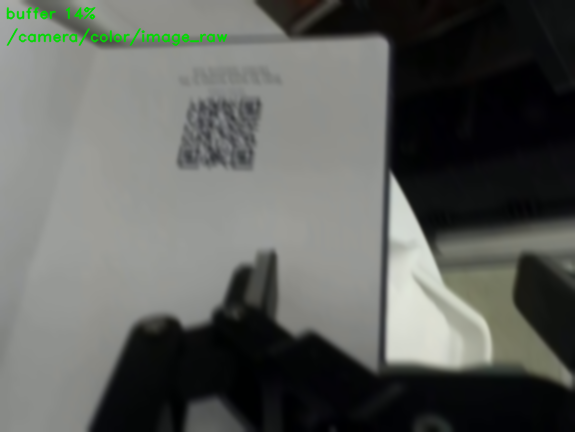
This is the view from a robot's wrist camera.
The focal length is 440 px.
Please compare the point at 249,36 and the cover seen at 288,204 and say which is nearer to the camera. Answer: the cover seen at 288,204
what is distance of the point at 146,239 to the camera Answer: 19.7 cm
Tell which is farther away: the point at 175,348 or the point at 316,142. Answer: the point at 316,142
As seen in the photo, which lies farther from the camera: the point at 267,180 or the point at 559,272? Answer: the point at 267,180
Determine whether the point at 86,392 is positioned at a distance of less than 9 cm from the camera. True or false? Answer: false
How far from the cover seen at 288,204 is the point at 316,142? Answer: 3.1 cm
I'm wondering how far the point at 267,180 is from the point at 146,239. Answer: 5.9 cm
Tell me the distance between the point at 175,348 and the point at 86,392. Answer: 10.5 cm
